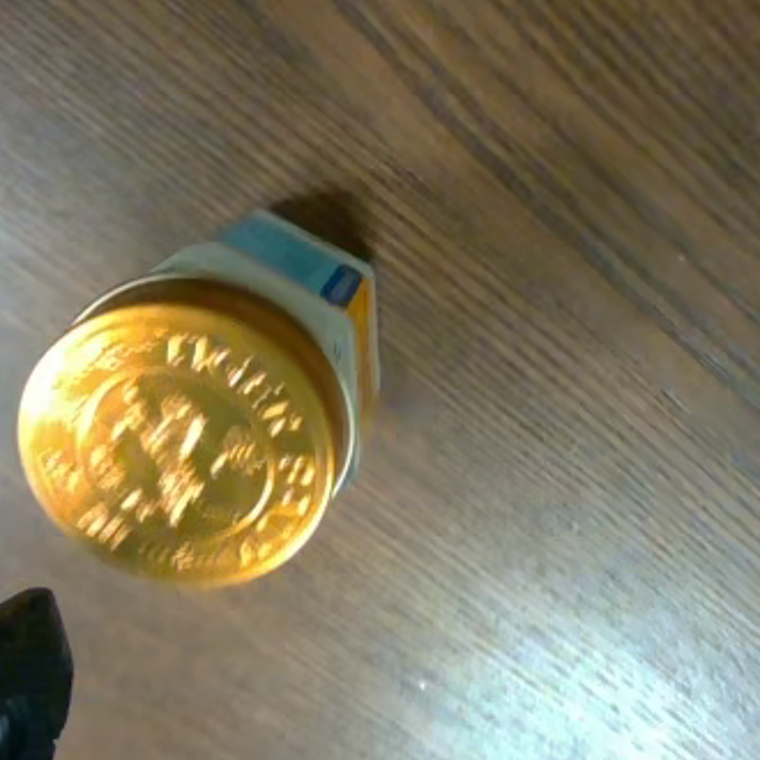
Input: is the small Tiger Balm jar seen at 199,394 left of the jaws
Format: JSON
Output: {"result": true}
Input: From the gripper's perspective, how far above or below its aim is the small Tiger Balm jar seen at 199,394 (millimetres)? Format: JSON Positive means up.
Output: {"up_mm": 29}
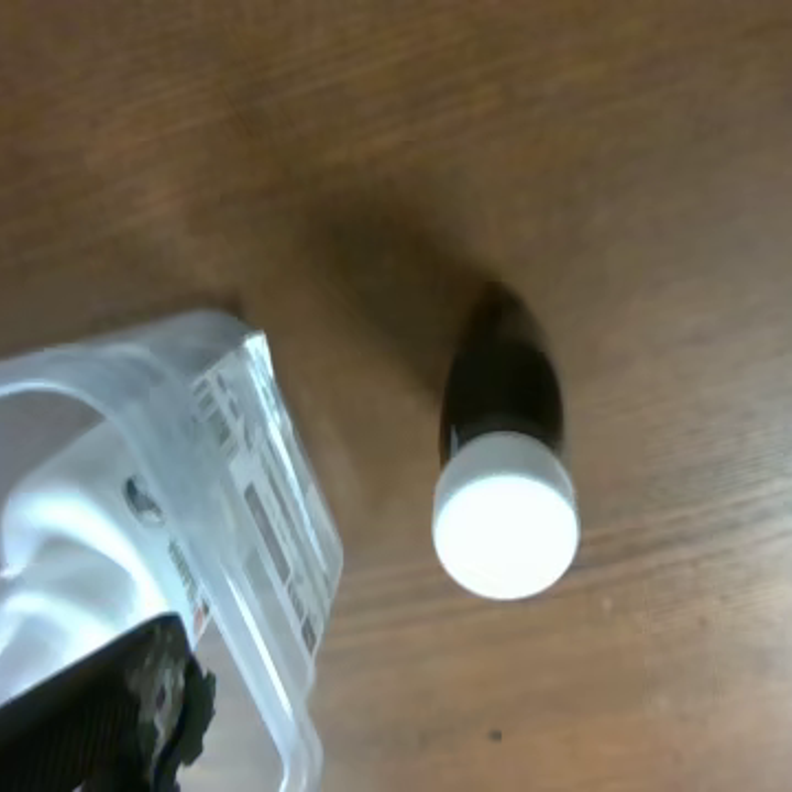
Input: is the container seen at 58,493 left of the jaws
Format: JSON
Output: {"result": true}
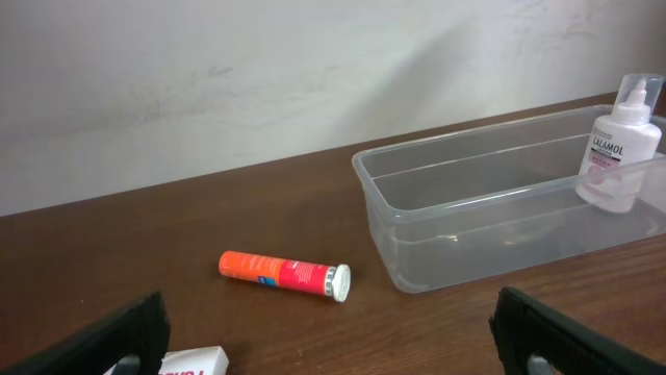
Input: is the container seen at 480,214 left of the jaws
Format: JSON
Output: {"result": false}
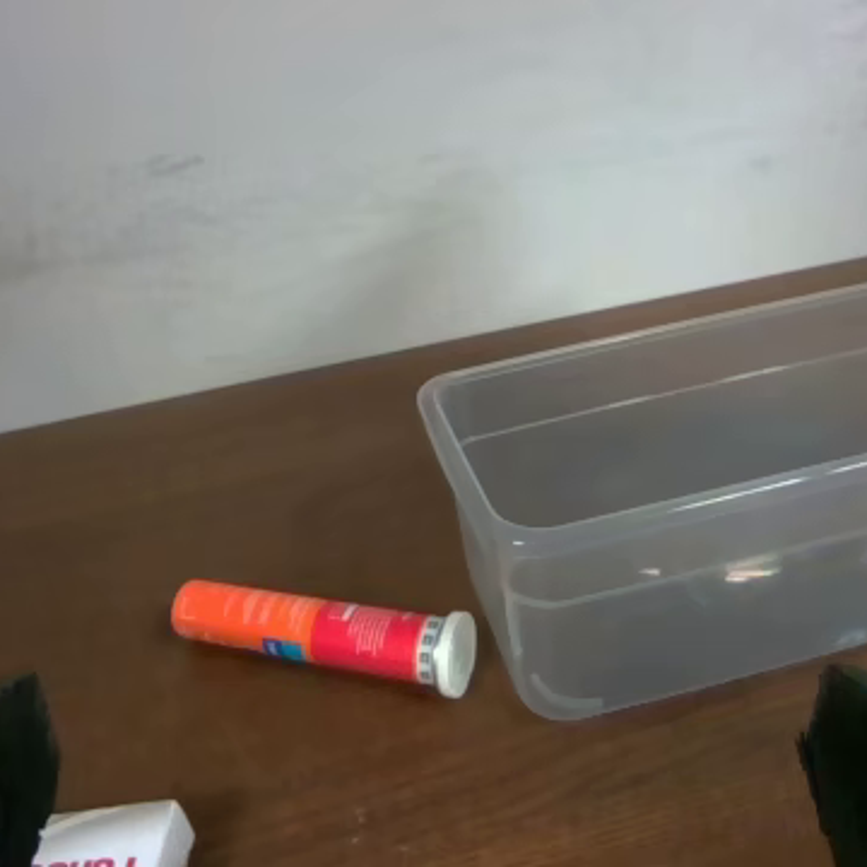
Input: is the container seen at 759,492 left of the jaws
Format: JSON
Output: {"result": false}
